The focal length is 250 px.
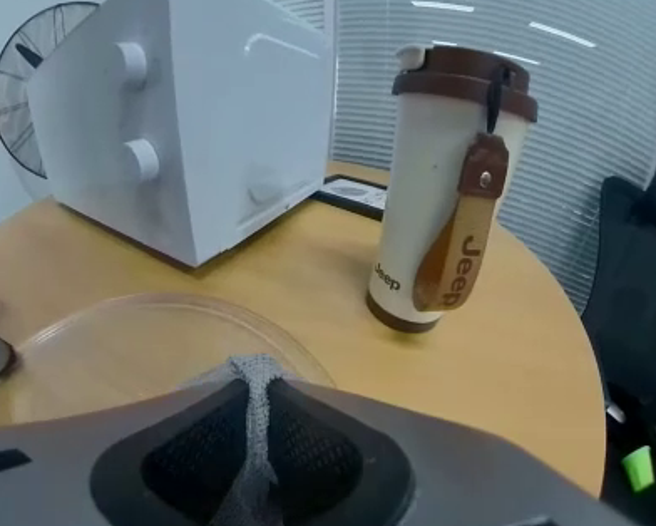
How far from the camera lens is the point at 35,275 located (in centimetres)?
16.6

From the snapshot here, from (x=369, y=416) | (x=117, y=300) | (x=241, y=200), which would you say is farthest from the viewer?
(x=241, y=200)

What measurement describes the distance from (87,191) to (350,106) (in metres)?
0.742

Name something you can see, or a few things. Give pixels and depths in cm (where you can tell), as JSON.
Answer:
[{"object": "plate", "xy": [106, 347], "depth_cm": 13.1}, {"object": "grey mesh cloth", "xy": [248, 500]}]

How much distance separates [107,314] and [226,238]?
128 mm

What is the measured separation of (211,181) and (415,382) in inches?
8.43

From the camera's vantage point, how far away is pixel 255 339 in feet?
0.565

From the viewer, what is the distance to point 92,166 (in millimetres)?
195

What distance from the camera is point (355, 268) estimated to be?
27.2cm

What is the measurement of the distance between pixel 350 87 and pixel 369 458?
2.827 ft

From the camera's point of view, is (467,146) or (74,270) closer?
(467,146)

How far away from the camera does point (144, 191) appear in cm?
17.8

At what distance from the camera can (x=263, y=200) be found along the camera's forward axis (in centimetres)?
26.5

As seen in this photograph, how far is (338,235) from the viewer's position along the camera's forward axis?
330 mm

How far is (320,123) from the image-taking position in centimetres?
34.7

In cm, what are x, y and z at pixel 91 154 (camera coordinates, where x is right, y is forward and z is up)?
(-25.4, 18.6, 12.3)

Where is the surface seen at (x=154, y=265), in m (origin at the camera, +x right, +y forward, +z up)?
(-0.180, 0.224, -0.004)

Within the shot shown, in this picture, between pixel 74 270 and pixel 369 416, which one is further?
pixel 74 270
